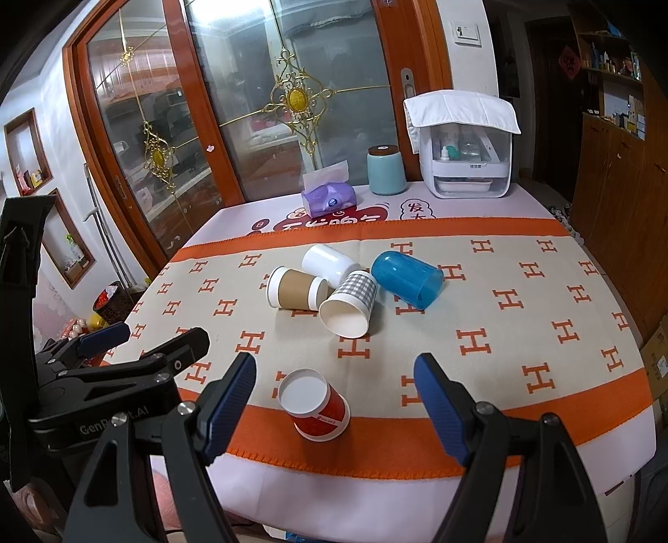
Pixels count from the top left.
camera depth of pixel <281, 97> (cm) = 65.0
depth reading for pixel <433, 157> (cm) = 56.3
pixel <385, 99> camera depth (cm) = 63.3
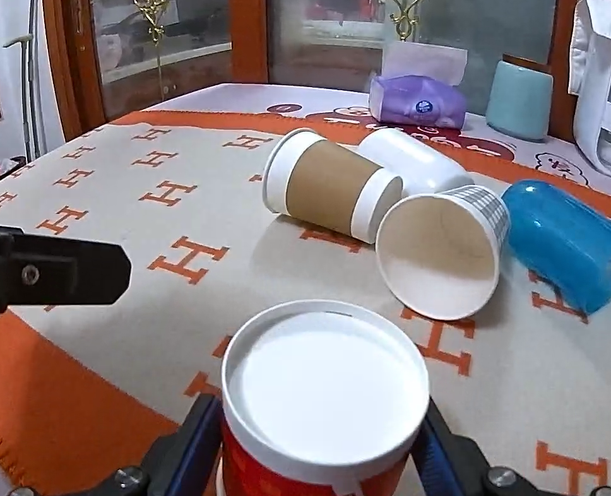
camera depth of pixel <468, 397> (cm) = 17.1
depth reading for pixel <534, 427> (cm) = 15.2
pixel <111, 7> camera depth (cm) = 96.5
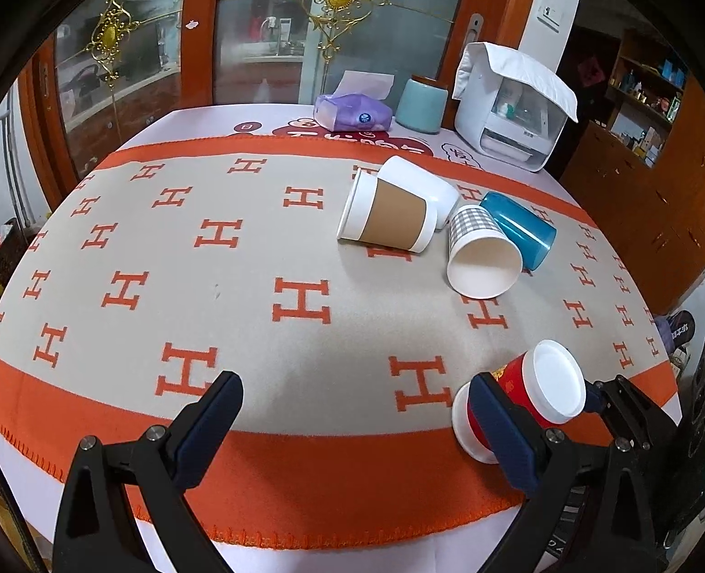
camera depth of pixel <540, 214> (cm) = 44.2
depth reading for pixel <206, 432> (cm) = 7.7
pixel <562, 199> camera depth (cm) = 55.2
